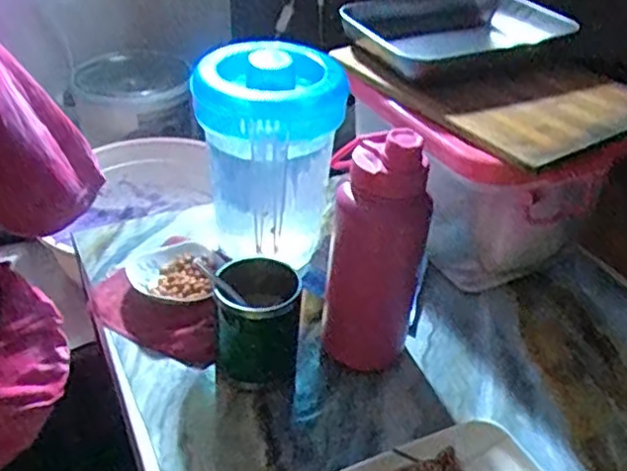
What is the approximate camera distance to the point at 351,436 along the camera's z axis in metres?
0.624

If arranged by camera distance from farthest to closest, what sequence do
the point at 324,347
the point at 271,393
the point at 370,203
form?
the point at 324,347, the point at 271,393, the point at 370,203

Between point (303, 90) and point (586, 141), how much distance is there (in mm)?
295

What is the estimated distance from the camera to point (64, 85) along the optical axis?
50.57 inches

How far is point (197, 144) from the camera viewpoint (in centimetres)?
122.9

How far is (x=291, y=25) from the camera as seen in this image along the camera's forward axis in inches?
63.69

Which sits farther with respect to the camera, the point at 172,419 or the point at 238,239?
the point at 238,239

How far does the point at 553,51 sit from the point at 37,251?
0.744 meters

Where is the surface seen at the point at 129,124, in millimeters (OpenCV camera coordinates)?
(-347, -210, 1248)

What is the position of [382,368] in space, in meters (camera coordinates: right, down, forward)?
(0.072, 0.140, 0.696)

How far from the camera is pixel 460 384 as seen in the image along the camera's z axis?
0.686 metres

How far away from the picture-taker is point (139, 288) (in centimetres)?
74.7

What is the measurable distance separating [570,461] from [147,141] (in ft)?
2.873

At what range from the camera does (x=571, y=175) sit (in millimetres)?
690

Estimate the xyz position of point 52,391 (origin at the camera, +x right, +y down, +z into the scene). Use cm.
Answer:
(-24.6, 14.7, 62.6)

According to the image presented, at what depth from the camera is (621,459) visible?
0.612 metres

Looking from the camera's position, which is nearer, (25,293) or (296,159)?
(25,293)

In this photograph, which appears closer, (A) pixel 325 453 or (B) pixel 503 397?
(A) pixel 325 453

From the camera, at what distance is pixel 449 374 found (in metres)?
0.697

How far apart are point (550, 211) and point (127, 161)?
2.526 ft

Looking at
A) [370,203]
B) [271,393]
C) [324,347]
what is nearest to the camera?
[370,203]

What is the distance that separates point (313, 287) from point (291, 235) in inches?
2.83

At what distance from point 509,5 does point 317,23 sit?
84.1cm
